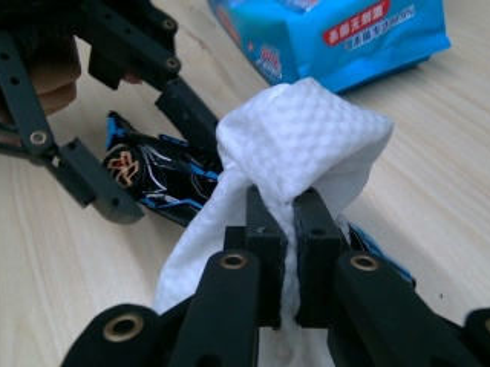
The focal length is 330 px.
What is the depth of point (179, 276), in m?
0.099
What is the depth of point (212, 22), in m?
0.333
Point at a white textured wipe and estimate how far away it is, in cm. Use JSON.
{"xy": [302, 141], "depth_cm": 8.9}
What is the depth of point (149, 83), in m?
0.167
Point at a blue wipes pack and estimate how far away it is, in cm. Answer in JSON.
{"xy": [342, 42], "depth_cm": 20.8}
